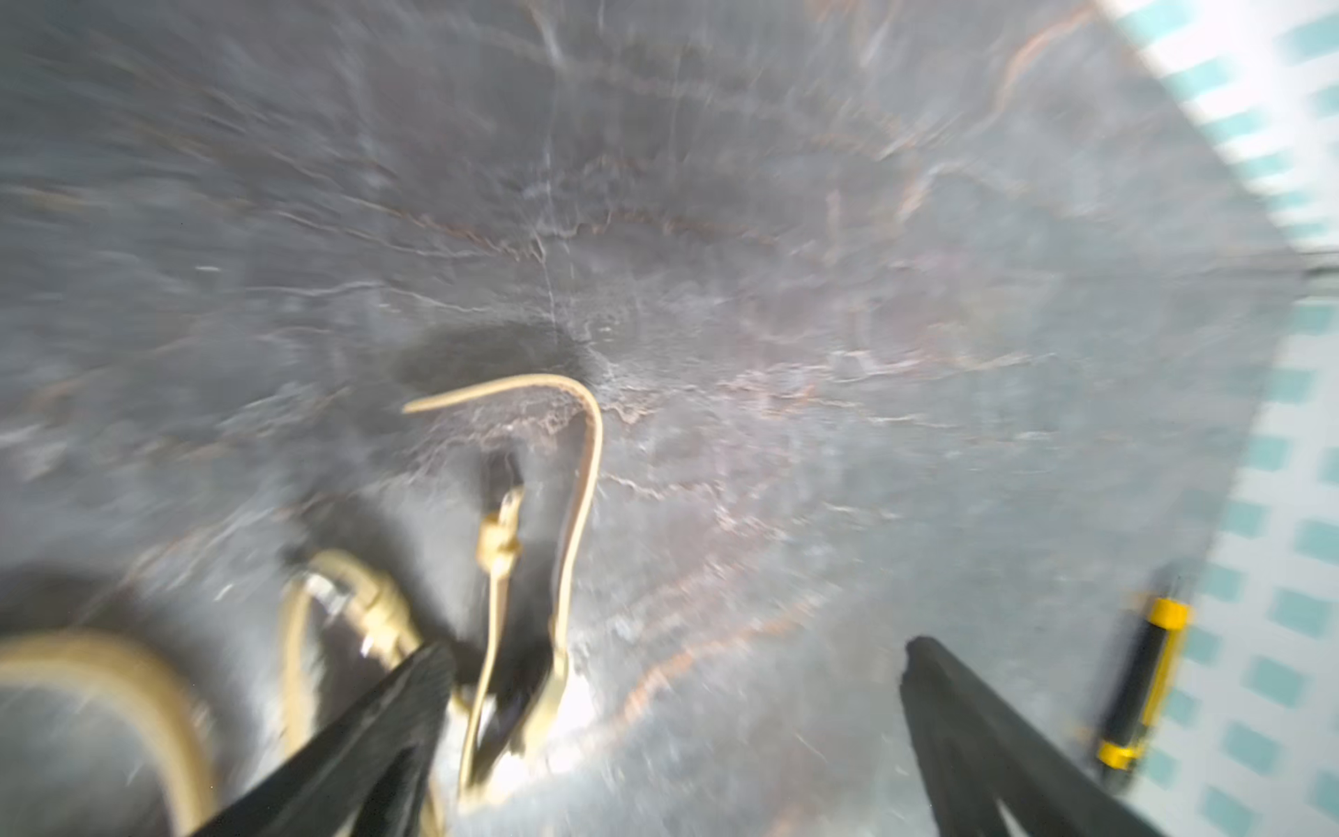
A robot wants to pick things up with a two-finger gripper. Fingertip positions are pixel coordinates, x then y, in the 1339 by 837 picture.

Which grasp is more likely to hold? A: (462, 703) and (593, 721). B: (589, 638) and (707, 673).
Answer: A

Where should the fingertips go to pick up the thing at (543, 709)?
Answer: [[493, 692], [578, 710]]

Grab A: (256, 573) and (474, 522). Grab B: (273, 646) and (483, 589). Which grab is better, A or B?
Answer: B

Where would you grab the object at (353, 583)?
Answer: [[327, 644], [427, 543]]

